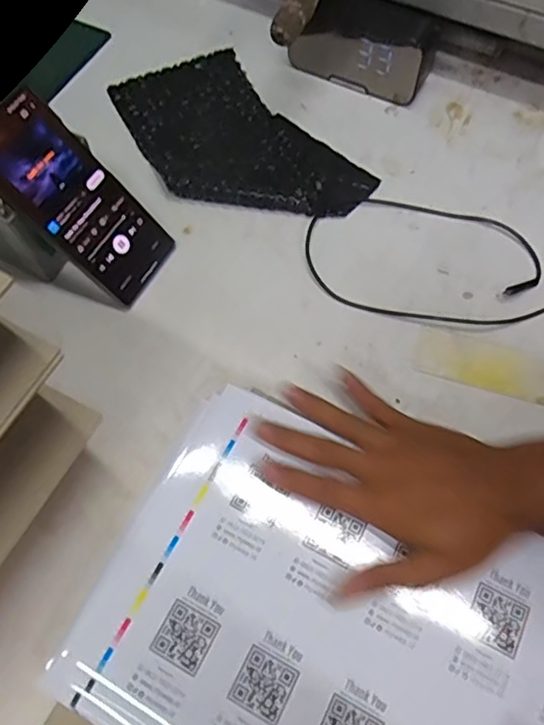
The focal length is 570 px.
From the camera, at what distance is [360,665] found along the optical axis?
1.120ft

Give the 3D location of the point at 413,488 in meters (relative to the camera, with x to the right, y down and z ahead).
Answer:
(0.089, 0.079, 0.360)

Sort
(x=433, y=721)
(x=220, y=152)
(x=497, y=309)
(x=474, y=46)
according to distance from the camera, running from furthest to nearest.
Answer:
(x=474, y=46)
(x=220, y=152)
(x=497, y=309)
(x=433, y=721)

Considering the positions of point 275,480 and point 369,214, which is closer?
point 275,480

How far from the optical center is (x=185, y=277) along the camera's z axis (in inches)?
19.23

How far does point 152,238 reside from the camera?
1.584ft

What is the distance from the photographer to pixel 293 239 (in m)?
0.503

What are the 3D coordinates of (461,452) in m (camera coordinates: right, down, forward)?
(0.123, 0.059, 0.372)

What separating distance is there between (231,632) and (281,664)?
3.5 cm

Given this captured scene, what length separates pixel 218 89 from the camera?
584mm

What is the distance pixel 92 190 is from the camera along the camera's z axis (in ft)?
1.458

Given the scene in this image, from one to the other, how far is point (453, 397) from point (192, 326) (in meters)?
0.213

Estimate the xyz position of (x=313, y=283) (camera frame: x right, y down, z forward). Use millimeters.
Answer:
(35, -67, 480)

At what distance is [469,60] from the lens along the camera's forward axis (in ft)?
2.004

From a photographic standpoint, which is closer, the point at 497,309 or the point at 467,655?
the point at 467,655

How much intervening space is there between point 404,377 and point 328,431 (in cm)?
8.6

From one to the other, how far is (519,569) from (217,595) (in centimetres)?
19.1

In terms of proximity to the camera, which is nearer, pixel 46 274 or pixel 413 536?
pixel 413 536

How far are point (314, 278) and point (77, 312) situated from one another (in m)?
0.198

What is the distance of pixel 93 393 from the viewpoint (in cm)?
44.0

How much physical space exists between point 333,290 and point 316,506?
0.185m

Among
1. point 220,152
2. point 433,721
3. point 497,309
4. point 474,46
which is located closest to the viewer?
point 433,721

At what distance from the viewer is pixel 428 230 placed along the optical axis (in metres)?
0.501
